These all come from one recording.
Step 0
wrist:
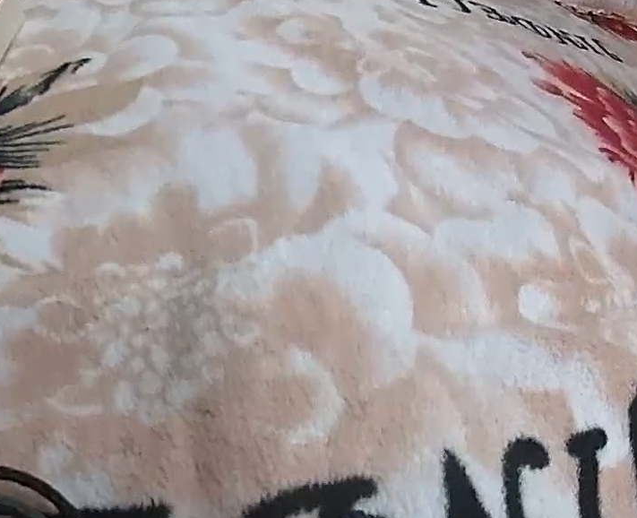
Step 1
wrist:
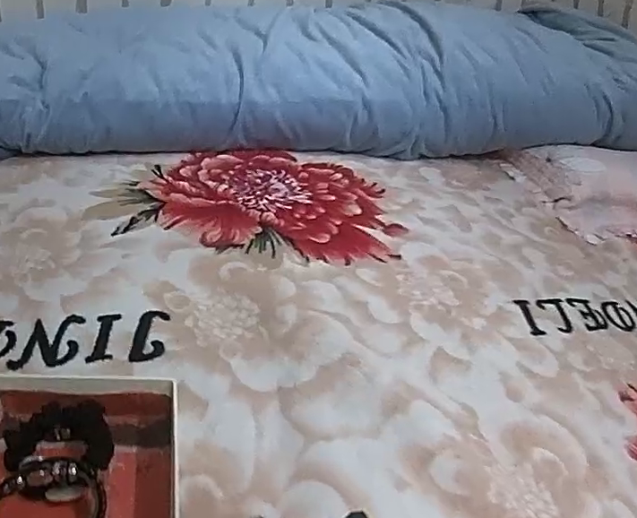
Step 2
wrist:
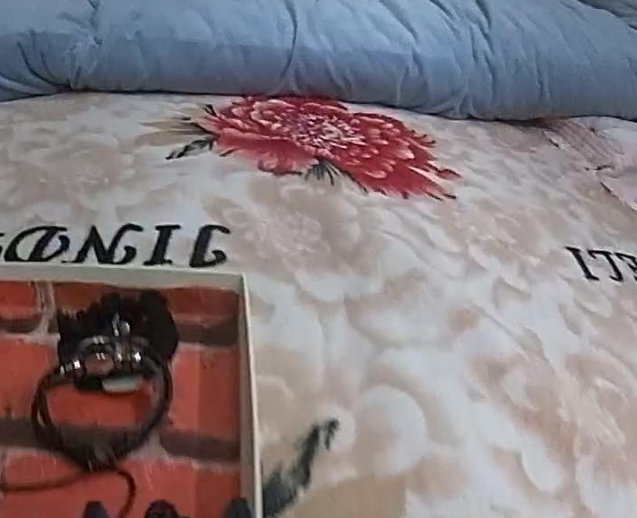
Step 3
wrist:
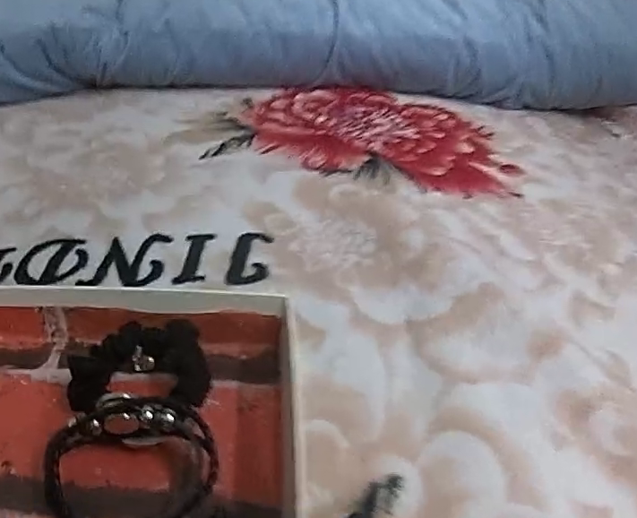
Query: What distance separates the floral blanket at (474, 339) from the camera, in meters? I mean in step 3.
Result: 0.289 meters
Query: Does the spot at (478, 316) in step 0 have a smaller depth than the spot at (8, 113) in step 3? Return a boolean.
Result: True
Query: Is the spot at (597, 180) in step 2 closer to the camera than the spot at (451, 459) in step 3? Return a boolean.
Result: False
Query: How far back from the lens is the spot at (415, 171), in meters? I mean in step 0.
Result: 0.227 meters
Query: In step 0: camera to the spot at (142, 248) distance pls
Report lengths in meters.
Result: 0.170 meters
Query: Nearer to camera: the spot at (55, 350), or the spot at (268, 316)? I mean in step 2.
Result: The spot at (55, 350)
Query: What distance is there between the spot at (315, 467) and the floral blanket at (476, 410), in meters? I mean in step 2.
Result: 0.101 meters
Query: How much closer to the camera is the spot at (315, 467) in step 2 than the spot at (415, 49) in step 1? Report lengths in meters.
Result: 0.489 meters
